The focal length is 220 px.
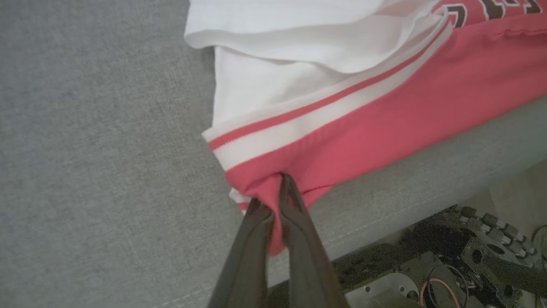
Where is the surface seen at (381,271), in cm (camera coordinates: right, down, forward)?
(20.1, 21.9, 38.8)

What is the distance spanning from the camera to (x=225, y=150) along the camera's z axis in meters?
0.095

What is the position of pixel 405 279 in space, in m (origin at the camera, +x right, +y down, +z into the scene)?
(0.248, 0.235, 0.388)

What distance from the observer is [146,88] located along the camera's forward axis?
0.376ft

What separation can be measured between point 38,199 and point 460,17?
0.905 ft

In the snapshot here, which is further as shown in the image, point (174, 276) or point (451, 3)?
point (451, 3)

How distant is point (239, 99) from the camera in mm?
108

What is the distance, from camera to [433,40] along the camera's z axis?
0.119 m

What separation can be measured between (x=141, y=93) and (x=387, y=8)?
5.29 inches

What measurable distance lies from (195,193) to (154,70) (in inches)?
2.72

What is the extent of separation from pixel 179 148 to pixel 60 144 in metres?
0.058

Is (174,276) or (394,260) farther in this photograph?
(394,260)

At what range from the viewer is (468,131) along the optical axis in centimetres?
16.1

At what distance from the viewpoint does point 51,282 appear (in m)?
0.103

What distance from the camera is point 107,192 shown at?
10.9cm

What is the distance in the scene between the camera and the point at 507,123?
0.565ft

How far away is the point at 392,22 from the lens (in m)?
0.111

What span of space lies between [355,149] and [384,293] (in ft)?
1.264

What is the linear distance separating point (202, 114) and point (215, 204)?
0.163 feet

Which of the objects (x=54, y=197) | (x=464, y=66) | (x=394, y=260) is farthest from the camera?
(x=394, y=260)

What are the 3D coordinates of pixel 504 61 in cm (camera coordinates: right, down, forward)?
(17.0, -6.8, 15.0)

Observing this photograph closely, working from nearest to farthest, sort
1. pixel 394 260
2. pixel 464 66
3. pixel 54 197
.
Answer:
pixel 54 197, pixel 464 66, pixel 394 260
